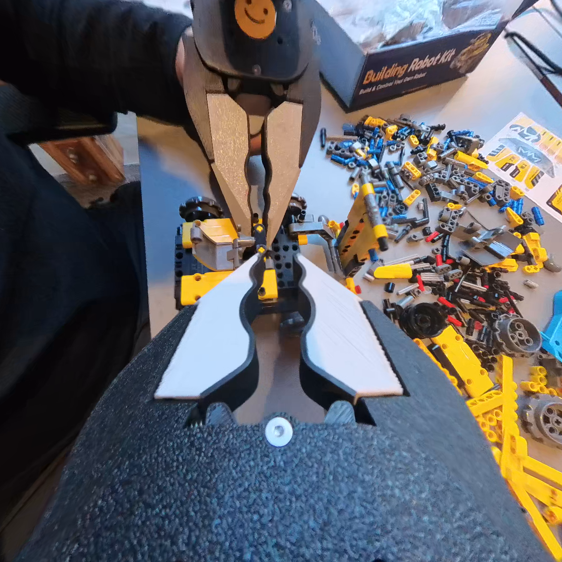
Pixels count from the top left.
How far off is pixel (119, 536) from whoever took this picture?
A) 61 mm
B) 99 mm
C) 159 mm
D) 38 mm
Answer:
D) 38 mm
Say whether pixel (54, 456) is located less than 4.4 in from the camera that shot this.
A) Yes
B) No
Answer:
B) No
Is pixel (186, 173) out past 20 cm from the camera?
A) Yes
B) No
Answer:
A) Yes
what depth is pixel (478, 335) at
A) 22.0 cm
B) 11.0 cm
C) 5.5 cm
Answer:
A) 22.0 cm
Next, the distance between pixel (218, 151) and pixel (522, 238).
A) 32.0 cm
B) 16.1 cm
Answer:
A) 32.0 cm
